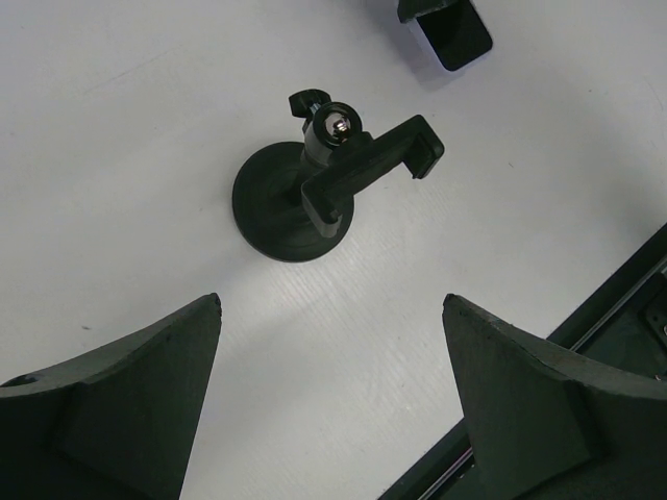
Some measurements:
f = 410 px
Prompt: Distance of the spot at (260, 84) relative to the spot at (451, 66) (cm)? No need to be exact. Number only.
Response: 19

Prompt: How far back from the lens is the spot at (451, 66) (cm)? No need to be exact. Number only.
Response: 40

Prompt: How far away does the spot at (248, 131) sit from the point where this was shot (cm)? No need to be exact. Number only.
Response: 38

